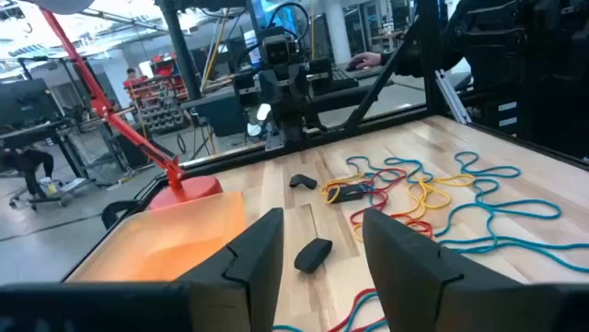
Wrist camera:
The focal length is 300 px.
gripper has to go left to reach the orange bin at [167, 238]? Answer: Yes.
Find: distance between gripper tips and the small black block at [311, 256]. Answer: 20.2 centimetres.
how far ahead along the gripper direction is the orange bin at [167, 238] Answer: 24.2 centimetres.
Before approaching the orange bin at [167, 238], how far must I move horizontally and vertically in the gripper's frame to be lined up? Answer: Left: 18.4 centimetres, then down: 16.6 centimetres.
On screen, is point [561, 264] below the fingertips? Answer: Yes.
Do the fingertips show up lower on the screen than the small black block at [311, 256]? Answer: No.
